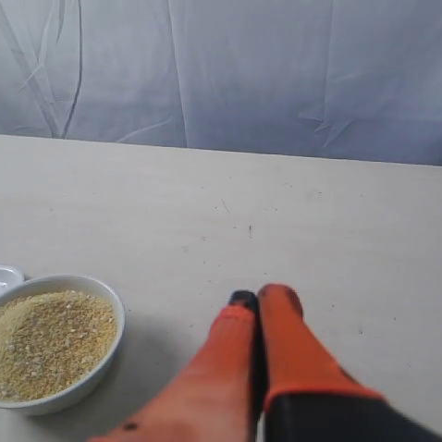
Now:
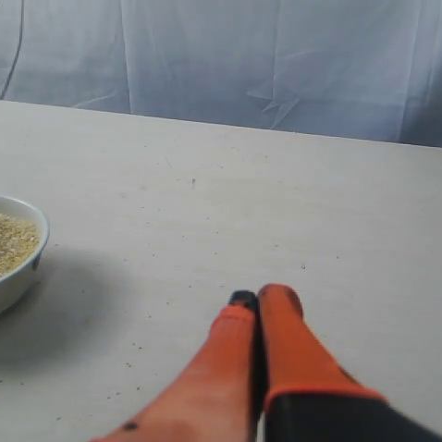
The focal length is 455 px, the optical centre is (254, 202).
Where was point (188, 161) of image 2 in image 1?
[243, 203]
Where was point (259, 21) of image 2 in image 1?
[309, 47]
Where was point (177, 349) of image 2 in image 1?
hidden
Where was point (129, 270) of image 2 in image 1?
[196, 338]
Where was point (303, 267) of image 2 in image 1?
[360, 331]
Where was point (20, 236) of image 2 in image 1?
[100, 316]
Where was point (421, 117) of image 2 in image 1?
out of view
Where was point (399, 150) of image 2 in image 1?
out of view
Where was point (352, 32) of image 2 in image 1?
[407, 53]
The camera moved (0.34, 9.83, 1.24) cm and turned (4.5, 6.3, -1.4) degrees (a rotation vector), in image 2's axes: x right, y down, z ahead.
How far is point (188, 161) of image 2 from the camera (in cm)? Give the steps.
In image 1: (243, 203)
Lens distortion: small
Corrected for the turn = (243, 203) rotated by (-4.5, -6.3, 1.4) degrees = (192, 238)
Shift in y = 238 - 161 = 77 px
Pixels from centre = 238 - 202 = 36 px
Depth = (focal length · move down - pixels from centre · move ahead) / shift = (455 · 9.83 - 36 · 1.24) / 77 = (4472.65 - 44.64) / 77 = 4428.01 / 77 = 57.5 cm
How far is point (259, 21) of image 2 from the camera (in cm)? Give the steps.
In image 1: (309, 47)
Lens distortion: small
Corrected for the turn = (309, 47) rotated by (-4.5, -6.3, 1.4) degrees = (261, 88)
Shift in y = 88 - 21 = 67 px
Pixels from centre = 88 - 202 = -114 px
Depth = (focal length · move down - pixels from centre · move ahead) / shift = (455 · 9.83 - (-114) · 1.24) / 67 = (4472.65 - (-141.36)) / 67 = 4614.01 / 67 = 68.9 cm
